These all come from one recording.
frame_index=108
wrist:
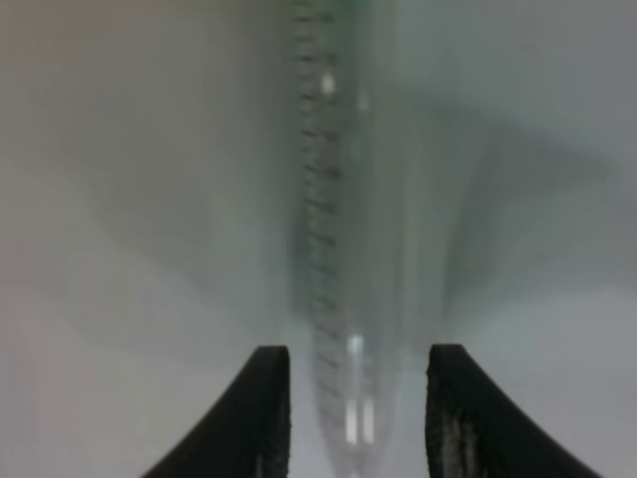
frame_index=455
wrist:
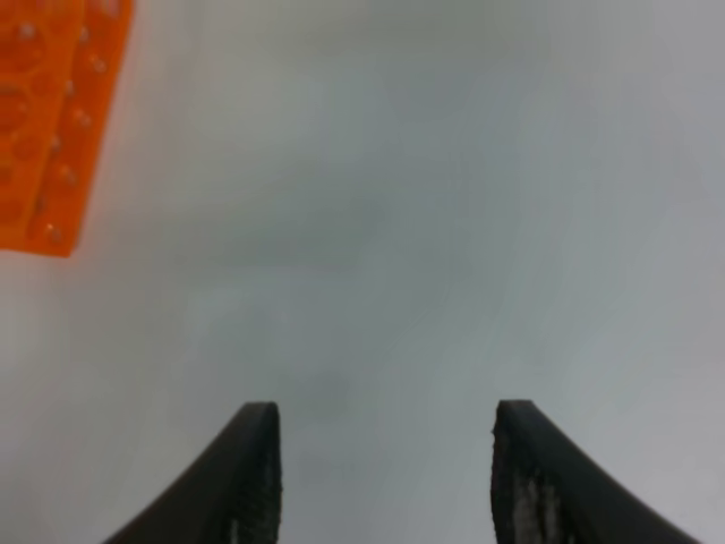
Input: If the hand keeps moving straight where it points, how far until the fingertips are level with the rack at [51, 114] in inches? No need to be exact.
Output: 11 inches
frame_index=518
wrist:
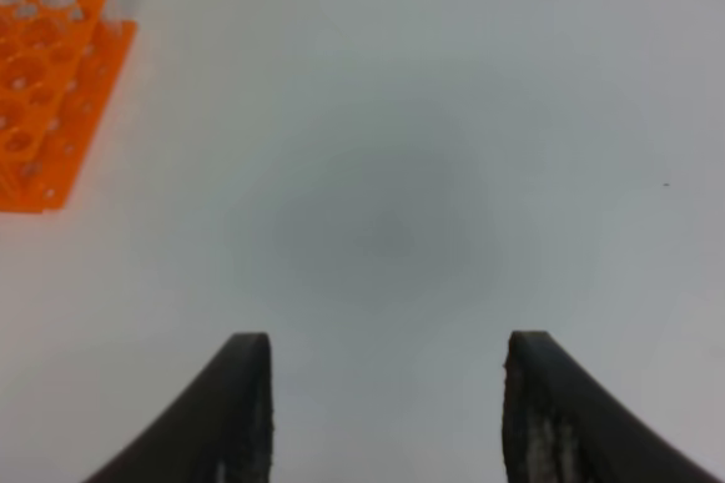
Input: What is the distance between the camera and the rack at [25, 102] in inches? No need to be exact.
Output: 17 inches
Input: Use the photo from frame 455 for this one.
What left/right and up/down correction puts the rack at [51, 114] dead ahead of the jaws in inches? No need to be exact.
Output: 6 inches left, 0 inches up
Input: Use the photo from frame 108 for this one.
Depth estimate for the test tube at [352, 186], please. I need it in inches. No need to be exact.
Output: 5 inches
